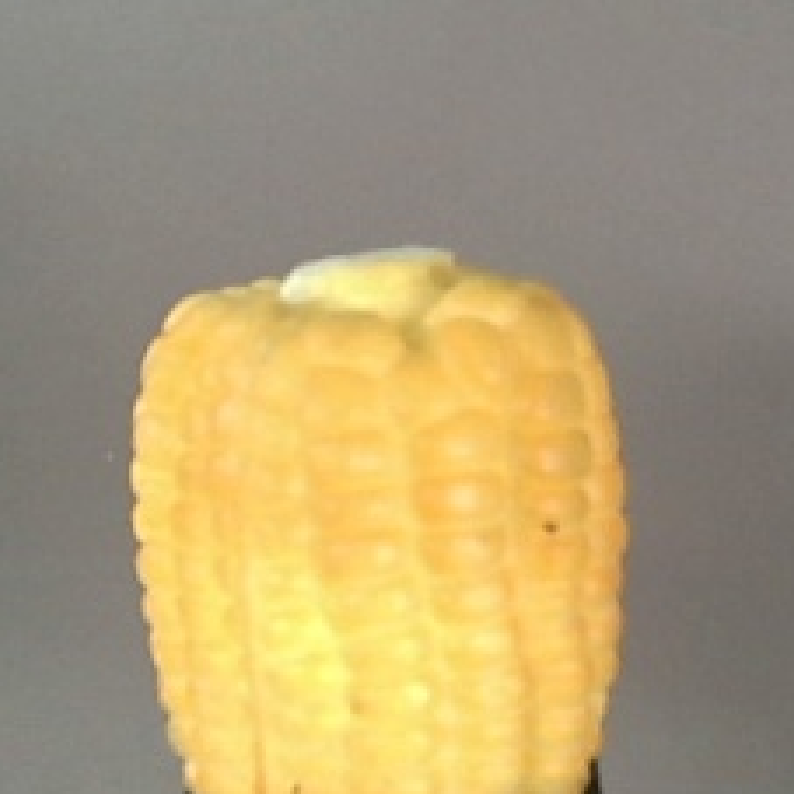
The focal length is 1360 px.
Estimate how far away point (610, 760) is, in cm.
45.2
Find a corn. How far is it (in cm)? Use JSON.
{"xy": [376, 459], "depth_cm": 11.5}
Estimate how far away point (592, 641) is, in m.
0.125
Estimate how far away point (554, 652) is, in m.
0.122
